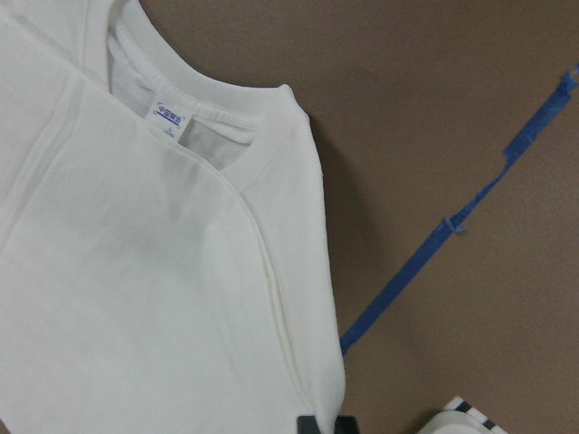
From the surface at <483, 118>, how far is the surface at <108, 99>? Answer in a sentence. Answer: It's about 26.1 cm.
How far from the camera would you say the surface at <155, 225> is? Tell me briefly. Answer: 31.7 cm, roughly.
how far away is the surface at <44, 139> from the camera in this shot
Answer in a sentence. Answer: It's roughly 32.5 cm from the lens.
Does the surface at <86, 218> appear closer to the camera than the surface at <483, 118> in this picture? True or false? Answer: False
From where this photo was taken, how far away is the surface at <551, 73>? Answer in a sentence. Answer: It's roughly 24.5 cm from the lens.
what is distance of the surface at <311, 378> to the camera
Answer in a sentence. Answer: The surface at <311, 378> sits about 17.7 cm away.
